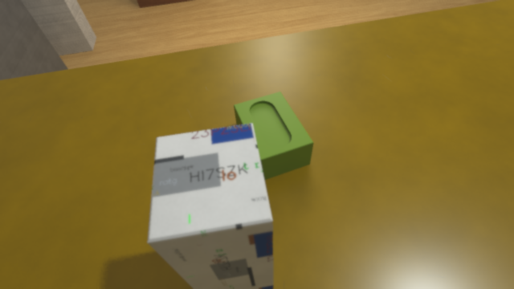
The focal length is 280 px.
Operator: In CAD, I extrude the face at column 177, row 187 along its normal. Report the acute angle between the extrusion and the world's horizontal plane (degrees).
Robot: 90
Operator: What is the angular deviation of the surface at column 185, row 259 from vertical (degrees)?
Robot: 0
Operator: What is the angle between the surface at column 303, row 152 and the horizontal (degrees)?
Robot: 90
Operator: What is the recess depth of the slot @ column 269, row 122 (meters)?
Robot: 0.003
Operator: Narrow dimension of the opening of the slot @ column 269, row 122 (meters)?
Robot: 0.023
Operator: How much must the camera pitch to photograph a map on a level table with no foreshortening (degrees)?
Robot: 39
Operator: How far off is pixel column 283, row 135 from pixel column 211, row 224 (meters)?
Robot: 0.152
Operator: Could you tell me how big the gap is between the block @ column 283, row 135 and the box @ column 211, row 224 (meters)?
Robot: 0.043
